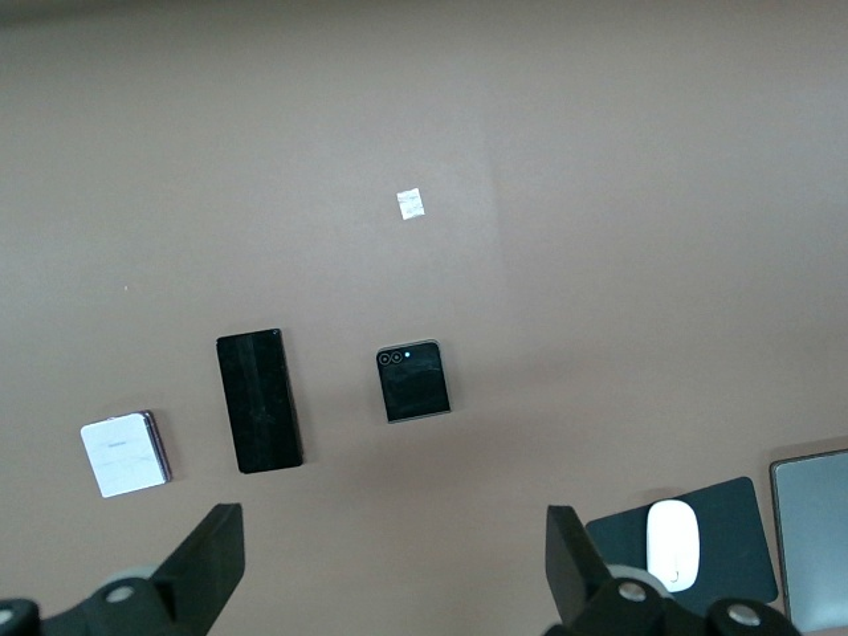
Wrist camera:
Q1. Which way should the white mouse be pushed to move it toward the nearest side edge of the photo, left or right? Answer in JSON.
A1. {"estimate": "right"}

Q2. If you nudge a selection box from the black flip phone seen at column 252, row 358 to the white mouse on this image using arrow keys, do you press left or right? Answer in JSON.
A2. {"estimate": "right"}

